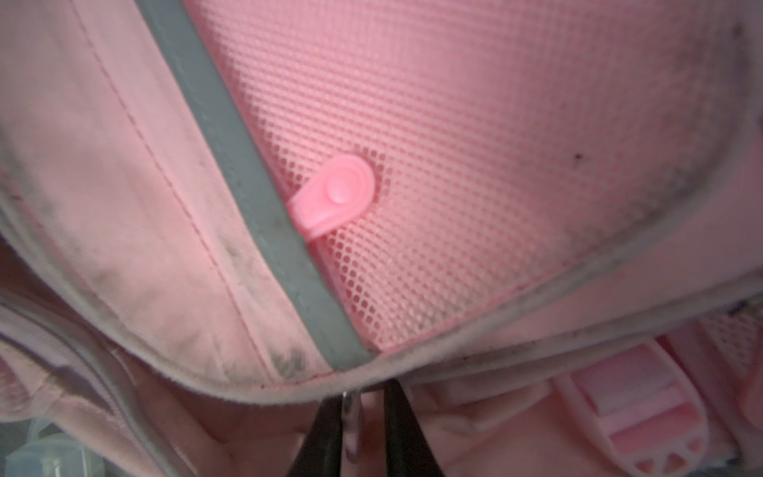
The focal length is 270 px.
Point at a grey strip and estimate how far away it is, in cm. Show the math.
Pixel: (255, 198)
Endpoints: (231, 192), (267, 172)
Size in the image = √((267 - 231)² + (192 - 172)²) = 41 px
True size ≈ 1.0 cm
Depth = focal length × true size / size in the image = 270 × 1.0 / 41 = 6.6 cm
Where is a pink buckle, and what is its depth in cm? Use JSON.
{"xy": [632, 408], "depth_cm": 8.9}
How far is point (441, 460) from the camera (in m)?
0.097
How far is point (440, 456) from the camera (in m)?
0.097
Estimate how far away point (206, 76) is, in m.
0.067
